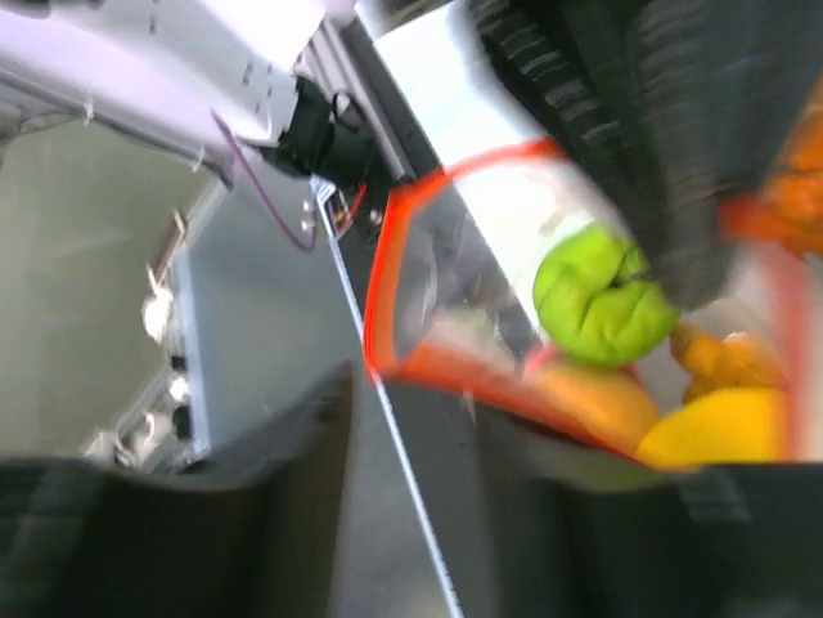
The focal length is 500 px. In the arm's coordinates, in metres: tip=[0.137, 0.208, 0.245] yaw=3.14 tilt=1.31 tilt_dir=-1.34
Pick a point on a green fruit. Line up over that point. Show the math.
Green fruit: pixel (597, 296)
Where the gripper would land: (659, 420)
Offset right in the image ≈ 0.020 m (measured in the arm's xy plane; from this camera angle, the point appears left of the landing spot)
Offset up in the image ≈ 0.044 m
Image right, in the arm's axes = (cos(yaw), sin(yaw)) = (cos(3.14), sin(3.14)) = (-1.000, 0.002)
Image up, in the arm's axes = (-sin(yaw), cos(yaw)) = (-0.002, -1.000)
Move = offset right × image right + offset up × image up = 0.020 × (-1.000, 0.002) + 0.044 × (-0.002, -1.000) = (-0.020, -0.044) m
Goal = tip + move = (0.137, 0.208) + (-0.020, -0.044) = (0.117, 0.164) m
Length of the move = √((-0.020)² + (-0.044)²) = 0.048 m
Lined up to begin with (within 0.02 m)? 0.048 ≥ 0.02, so no
